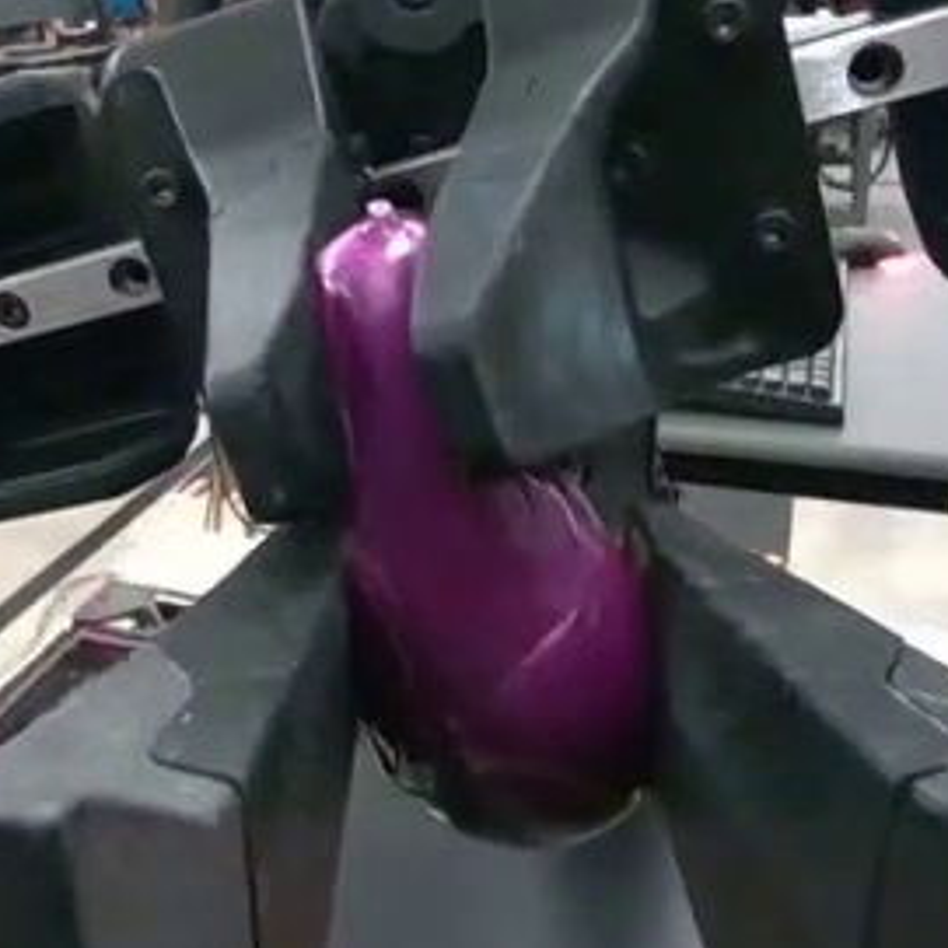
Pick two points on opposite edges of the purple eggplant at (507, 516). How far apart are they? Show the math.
Actual size: about 2.0 cm
Opposite edges: (346, 533), (596, 508)
Apparent size = sqrt((596 - 346)^2 + (533 - 508)^2) = 251 px
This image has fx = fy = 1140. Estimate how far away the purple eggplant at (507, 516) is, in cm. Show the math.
Depth = focal length * actual size / apparent size = 1140 * 2.0 / 251 = 9.1 cm
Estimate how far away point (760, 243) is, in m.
0.132
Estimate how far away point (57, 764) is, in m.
0.059
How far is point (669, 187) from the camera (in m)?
0.132
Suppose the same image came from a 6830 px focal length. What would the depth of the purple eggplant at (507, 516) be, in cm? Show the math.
Depth = focal length * actual size / apparent size = 6830 * 2.0 / 251 = 54.4 cm
